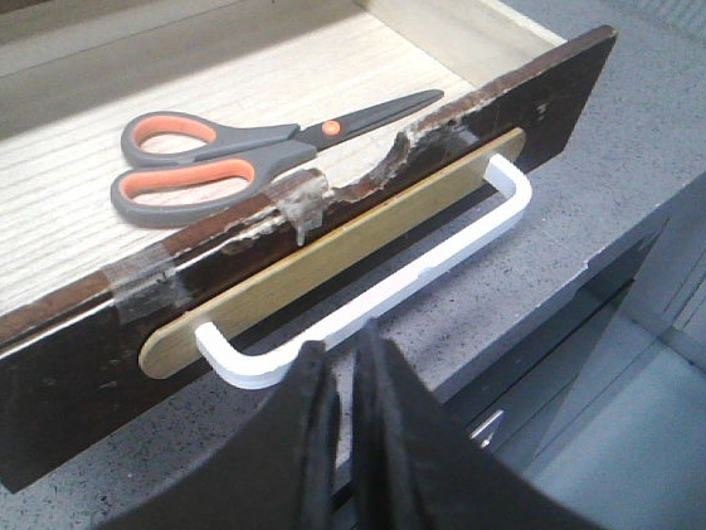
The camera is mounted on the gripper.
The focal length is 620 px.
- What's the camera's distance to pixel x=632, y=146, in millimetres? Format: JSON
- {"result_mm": 513}
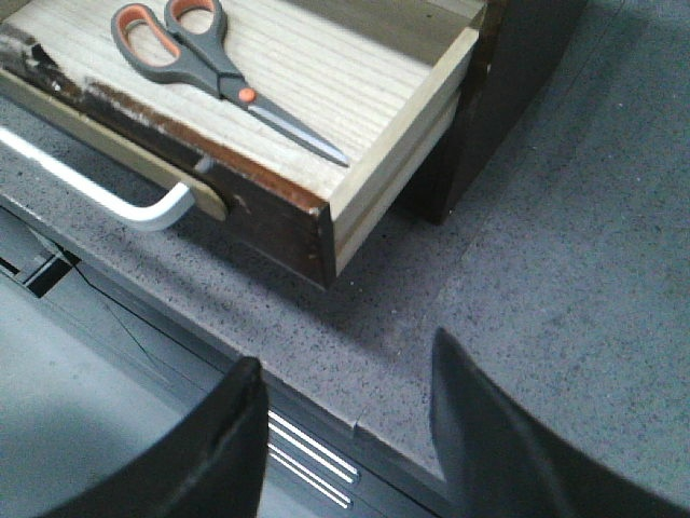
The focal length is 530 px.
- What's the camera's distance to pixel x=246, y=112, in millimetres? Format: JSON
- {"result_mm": 334}
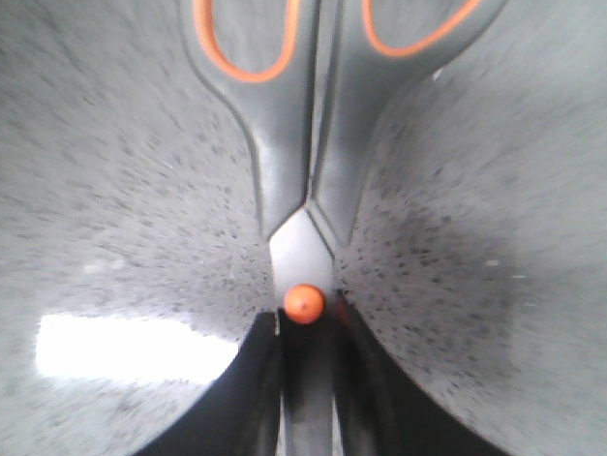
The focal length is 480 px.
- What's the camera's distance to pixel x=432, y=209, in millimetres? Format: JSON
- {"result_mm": 206}
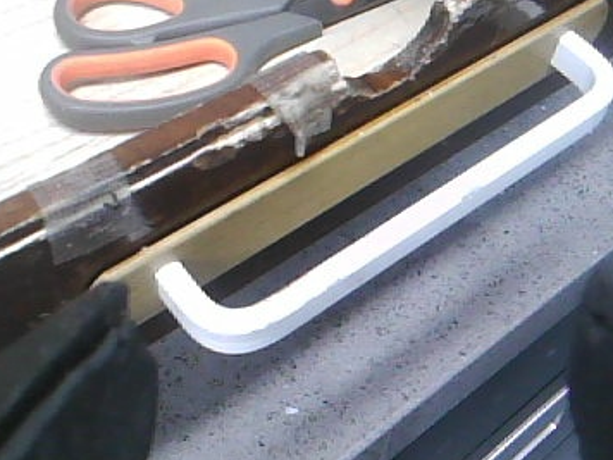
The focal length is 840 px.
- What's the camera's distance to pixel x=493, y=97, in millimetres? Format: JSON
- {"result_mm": 271}
